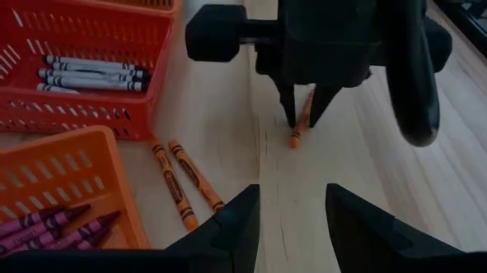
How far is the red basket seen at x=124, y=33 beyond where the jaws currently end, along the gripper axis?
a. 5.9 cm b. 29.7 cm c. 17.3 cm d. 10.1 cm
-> c
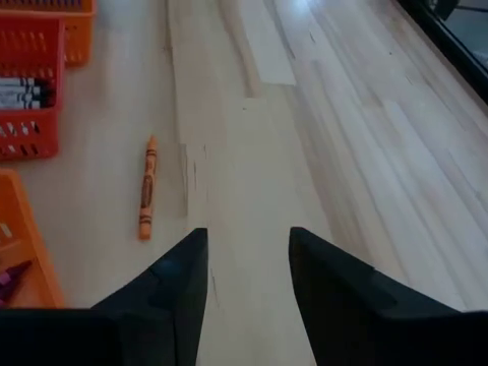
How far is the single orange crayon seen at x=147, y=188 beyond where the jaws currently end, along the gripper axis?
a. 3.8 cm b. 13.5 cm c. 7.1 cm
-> b
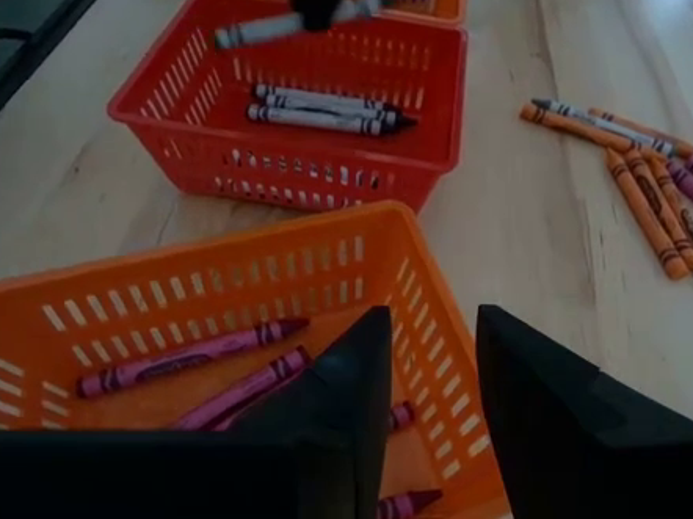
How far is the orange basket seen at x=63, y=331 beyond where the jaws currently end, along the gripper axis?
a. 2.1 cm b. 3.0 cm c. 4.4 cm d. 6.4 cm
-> d
